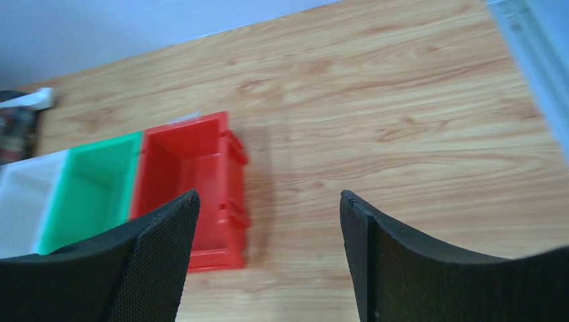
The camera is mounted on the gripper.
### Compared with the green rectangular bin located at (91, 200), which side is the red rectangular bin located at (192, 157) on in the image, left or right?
right

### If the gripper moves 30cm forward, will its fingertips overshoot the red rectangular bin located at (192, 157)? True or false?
true

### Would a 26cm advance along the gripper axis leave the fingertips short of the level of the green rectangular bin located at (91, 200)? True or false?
false

